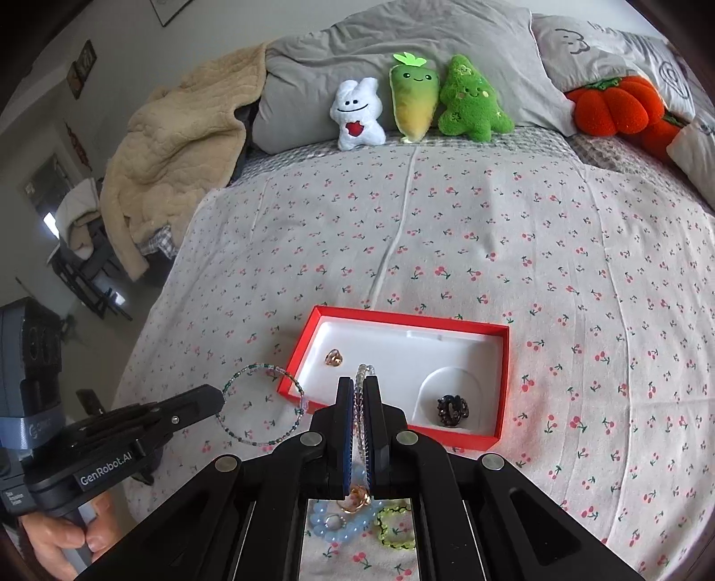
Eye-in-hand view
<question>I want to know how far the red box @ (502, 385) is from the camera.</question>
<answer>17.7 centimeters</answer>
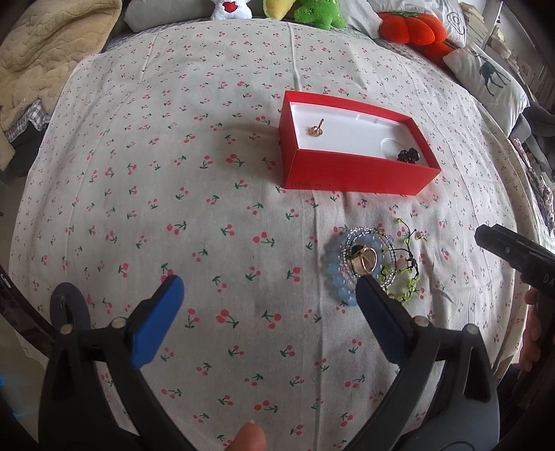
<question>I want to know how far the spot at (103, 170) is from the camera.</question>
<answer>20.1 centimeters</answer>
